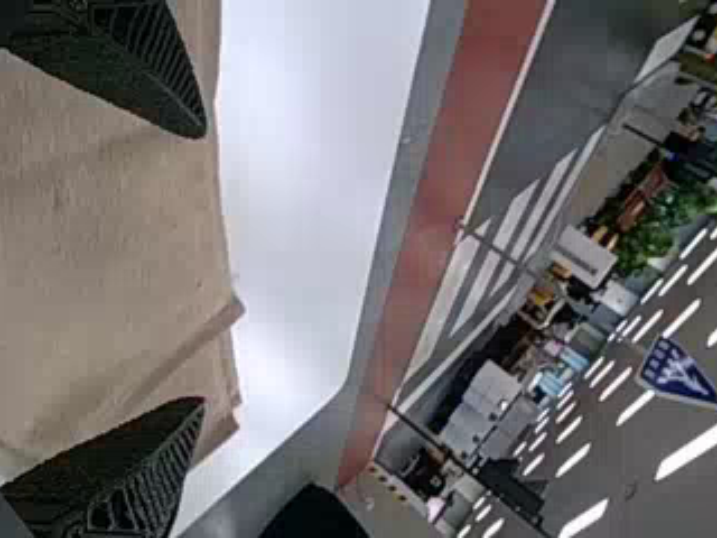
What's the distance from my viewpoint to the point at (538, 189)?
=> about 4.9 m
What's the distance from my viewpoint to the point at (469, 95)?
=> about 2.6 m
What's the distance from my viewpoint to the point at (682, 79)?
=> about 7.5 m
